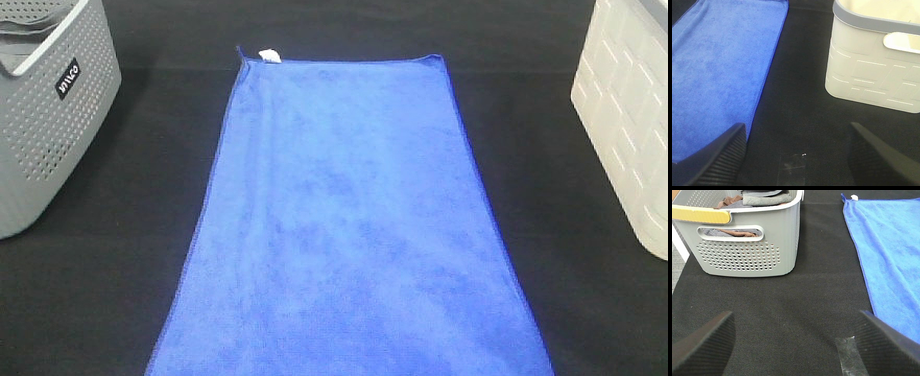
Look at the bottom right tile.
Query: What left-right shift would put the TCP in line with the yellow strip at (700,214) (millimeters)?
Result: 151 mm to the left
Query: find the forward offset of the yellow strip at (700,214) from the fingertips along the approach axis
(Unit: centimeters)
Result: 23.0 cm
